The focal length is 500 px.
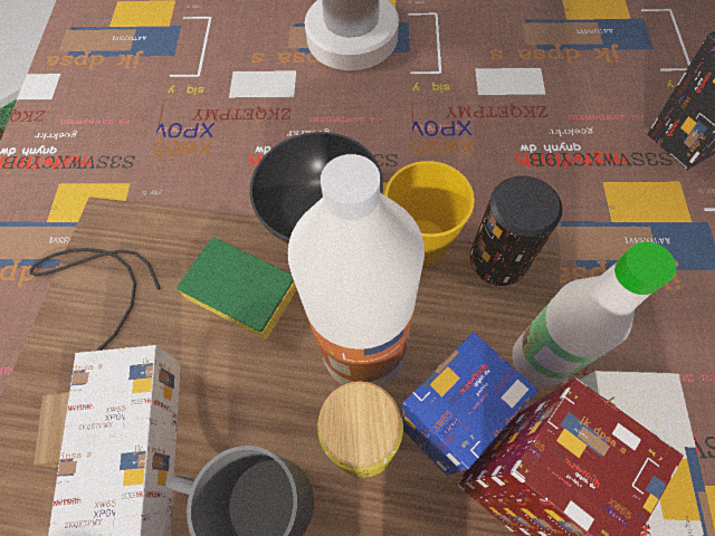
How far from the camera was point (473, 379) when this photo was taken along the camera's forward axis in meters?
0.393

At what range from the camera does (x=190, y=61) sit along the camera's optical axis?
724 millimetres

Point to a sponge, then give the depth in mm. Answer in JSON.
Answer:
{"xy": [238, 287], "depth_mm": 537}

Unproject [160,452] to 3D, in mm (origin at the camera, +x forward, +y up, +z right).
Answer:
(461, -169, -181)

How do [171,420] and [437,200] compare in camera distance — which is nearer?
[171,420]

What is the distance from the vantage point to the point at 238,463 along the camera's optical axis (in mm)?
442

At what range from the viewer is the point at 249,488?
478mm

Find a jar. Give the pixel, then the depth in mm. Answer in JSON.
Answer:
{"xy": [360, 428], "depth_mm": 386}

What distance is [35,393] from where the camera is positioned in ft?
1.729

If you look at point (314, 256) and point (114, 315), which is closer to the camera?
point (314, 256)

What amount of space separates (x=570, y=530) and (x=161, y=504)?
13.60 inches

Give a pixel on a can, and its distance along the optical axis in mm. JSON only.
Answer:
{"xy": [514, 229], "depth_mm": 453}

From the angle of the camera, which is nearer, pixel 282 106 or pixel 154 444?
pixel 154 444

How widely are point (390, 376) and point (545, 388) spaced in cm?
16.0

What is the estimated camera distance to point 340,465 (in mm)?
393

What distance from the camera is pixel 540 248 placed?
487 millimetres

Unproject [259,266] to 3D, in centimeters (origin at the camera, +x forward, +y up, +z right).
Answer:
(54.6, 0.2, -10.6)

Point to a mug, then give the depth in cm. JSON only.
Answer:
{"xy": [247, 495], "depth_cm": 47.5}

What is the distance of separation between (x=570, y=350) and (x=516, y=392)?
0.059m

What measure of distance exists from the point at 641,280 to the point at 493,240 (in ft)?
0.607

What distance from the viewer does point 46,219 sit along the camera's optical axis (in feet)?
2.032
